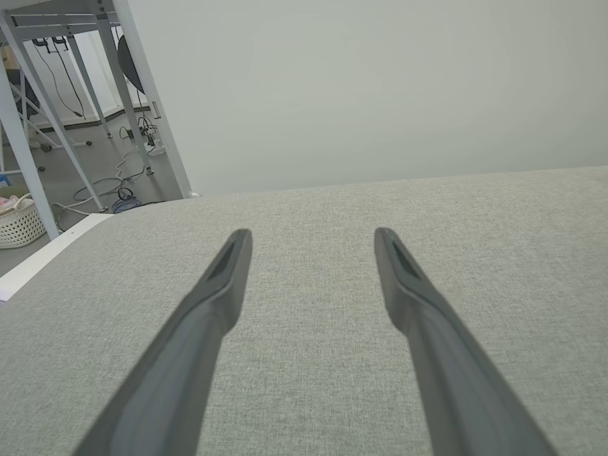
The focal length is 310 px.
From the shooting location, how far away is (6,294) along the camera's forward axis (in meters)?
0.632

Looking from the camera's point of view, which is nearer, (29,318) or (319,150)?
(29,318)

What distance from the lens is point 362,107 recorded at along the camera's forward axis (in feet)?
1.928

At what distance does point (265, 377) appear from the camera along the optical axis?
0.202 metres

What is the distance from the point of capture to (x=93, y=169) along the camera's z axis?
1732mm

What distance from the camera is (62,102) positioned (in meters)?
2.123

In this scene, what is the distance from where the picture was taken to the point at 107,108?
2.533m

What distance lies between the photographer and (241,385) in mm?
200

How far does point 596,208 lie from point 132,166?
1910mm

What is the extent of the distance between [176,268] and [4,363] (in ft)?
0.504

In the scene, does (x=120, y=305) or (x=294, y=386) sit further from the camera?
(x=120, y=305)

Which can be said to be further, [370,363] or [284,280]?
[284,280]

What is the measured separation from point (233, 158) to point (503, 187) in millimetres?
510

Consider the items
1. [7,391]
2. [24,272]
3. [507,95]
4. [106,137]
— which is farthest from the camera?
[106,137]

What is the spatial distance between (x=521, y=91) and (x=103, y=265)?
715 millimetres

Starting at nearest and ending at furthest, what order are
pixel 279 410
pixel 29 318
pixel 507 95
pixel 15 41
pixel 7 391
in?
pixel 279 410, pixel 7 391, pixel 29 318, pixel 507 95, pixel 15 41

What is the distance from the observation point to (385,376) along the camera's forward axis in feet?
0.634

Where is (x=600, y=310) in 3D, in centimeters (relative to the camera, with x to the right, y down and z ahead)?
(20.3, 5.6, 20.8)

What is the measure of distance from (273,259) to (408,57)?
1.504 feet

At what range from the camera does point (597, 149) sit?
0.598 meters

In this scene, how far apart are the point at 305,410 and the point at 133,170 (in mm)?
1785

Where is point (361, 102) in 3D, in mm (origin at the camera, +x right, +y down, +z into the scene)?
(111, -241, 582)

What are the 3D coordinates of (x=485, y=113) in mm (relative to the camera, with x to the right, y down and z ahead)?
(344, -217, 577)
